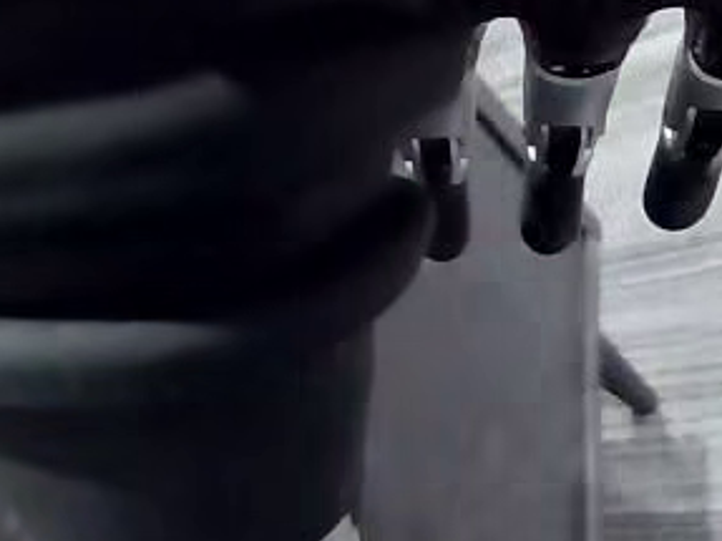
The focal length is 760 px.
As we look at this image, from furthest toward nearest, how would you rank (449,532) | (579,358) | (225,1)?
1. (579,358)
2. (449,532)
3. (225,1)

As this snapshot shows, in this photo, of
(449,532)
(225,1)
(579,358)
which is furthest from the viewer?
(579,358)

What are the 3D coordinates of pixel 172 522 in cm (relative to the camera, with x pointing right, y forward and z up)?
(-1.6, 6.4, -2.2)

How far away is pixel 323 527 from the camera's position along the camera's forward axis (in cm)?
7.4

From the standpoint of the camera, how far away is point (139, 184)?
2.01 inches

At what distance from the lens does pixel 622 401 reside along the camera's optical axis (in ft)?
1.98

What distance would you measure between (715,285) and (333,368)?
0.63 meters

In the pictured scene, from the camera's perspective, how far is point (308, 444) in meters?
0.07

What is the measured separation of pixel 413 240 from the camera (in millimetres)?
68

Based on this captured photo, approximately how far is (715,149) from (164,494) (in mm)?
120

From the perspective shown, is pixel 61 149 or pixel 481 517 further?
pixel 481 517

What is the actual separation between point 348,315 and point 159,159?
2.0 centimetres

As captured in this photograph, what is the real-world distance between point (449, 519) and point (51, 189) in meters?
0.25

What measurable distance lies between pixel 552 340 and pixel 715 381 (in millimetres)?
310

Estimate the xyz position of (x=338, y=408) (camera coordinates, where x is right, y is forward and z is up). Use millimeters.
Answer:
(-2, 69, -13)

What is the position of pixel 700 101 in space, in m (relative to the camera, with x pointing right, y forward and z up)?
(0.058, 0.129, 0.028)

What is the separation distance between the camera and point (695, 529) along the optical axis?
55.6 cm

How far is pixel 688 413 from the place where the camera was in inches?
23.41

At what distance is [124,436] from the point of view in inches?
2.31

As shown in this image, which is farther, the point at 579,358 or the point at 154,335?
the point at 579,358

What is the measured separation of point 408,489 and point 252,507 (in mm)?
200

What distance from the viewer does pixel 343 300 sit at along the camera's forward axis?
0.204 feet

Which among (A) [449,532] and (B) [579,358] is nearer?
(A) [449,532]
